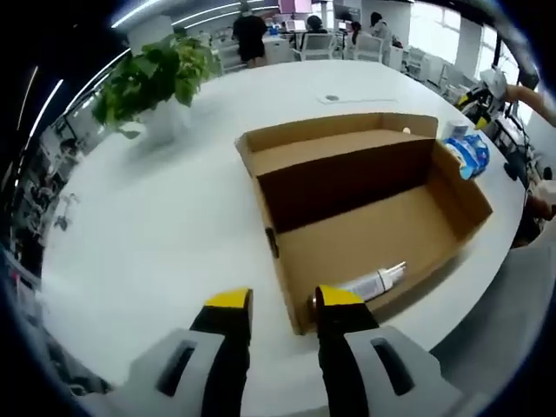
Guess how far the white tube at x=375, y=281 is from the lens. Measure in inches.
Around 6.7 in.
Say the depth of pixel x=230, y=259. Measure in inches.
9.2 in, roughly.
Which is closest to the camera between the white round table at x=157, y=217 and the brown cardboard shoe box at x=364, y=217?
The brown cardboard shoe box, I think.
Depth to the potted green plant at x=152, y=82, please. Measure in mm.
I'd say 253 mm.
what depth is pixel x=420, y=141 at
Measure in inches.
Roughly 8.2 in.
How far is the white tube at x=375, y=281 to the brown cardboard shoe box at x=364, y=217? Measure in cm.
Straight line: 10.0 cm.
